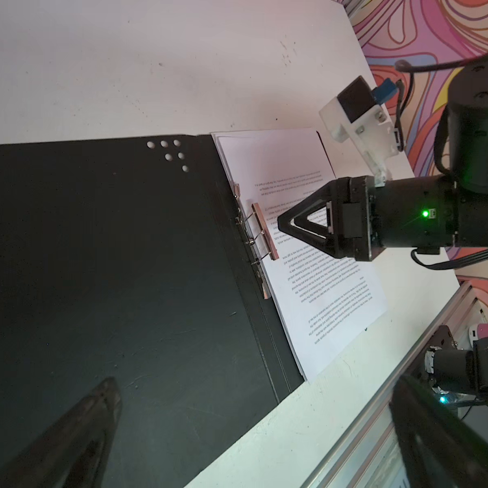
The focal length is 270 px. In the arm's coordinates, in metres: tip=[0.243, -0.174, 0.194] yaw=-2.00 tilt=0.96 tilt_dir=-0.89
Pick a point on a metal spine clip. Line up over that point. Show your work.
Metal spine clip: pixel (262, 236)
Going straight down, the gripper lands at: (137, 369)
Offset right in the picture ≈ 0.128 m
Offset up in the picture ≈ 0.139 m
Picture right, in the arm's axes = (cos(yaw), sin(yaw)) = (cos(-2.00), sin(-2.00)) = (-0.416, -0.909)
Picture up, in the arm's axes = (-sin(yaw), cos(yaw)) = (0.909, -0.416)
Move = offset right × picture right + offset up × picture up = 0.128 × (-0.416, -0.909) + 0.139 × (0.909, -0.416) = (0.073, -0.174) m
Target = tip + move = (0.243, -0.174) + (0.073, -0.174) = (0.316, -0.348) m
Length of the move = √(0.073² + (-0.174)²) = 0.189 m
Lined up before moving (within 0.02 m)? 0.189 ≥ 0.02, so no
